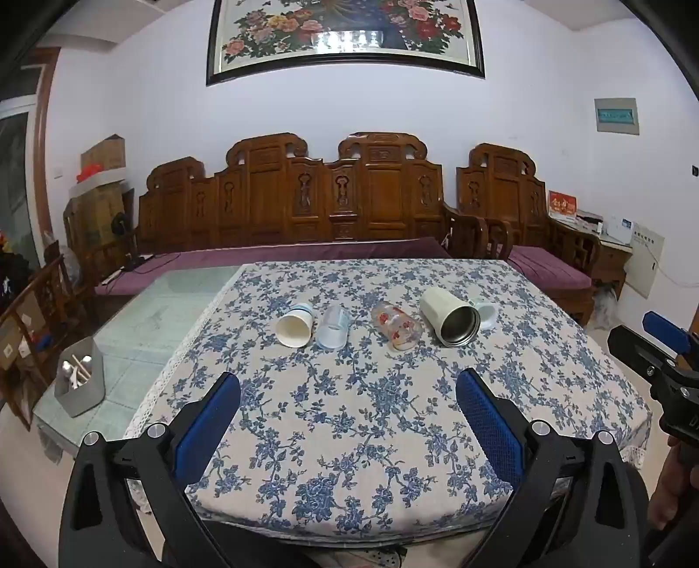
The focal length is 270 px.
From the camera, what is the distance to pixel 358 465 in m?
0.293

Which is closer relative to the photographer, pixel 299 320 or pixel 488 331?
pixel 299 320

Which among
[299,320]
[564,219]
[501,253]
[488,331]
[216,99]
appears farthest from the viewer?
[564,219]

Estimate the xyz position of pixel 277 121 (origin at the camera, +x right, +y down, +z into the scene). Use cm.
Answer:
(-43.6, -107.2, 134.3)

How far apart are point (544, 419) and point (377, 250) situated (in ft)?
3.738

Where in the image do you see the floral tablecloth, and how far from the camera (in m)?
(350,415), 0.368 m

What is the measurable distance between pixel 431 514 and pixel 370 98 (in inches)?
70.44

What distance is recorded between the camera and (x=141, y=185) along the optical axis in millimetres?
1458

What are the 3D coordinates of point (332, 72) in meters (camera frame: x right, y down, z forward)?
(-0.102, -1.357, 1.204)

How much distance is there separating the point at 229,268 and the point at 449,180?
1.360 metres

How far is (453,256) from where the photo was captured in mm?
1291

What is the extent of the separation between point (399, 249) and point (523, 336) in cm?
91.5

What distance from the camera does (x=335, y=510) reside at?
235mm

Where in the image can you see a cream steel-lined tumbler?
(450, 318)

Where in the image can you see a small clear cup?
(484,311)

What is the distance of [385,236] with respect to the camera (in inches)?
60.11

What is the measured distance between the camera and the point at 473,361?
0.456 meters

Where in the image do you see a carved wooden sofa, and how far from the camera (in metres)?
(306, 210), 1.504 metres

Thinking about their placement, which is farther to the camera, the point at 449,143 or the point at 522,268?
the point at 449,143

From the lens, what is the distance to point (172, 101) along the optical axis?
1.202 metres

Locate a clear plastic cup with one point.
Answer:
[333,328]

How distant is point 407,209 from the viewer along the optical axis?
4.897 ft

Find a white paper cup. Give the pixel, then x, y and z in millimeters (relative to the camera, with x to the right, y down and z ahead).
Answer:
(295, 329), at (-102, 62, 504)
